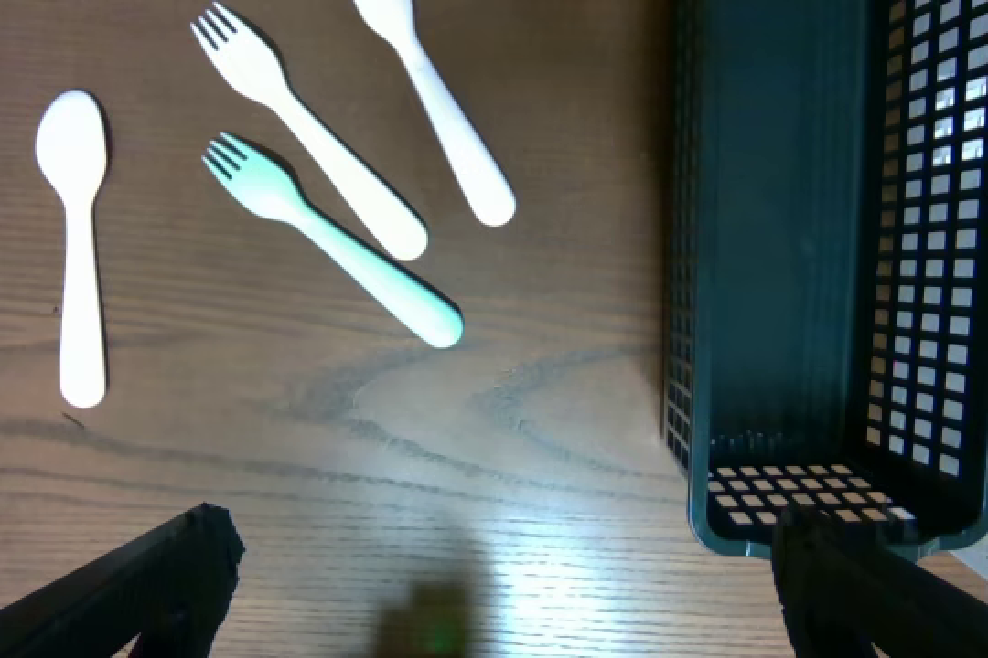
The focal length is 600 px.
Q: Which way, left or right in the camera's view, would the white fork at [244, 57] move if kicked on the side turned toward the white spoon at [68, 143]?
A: right
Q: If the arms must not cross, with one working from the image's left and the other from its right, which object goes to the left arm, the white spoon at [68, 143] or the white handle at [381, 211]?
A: the white spoon
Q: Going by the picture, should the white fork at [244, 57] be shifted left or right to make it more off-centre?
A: left
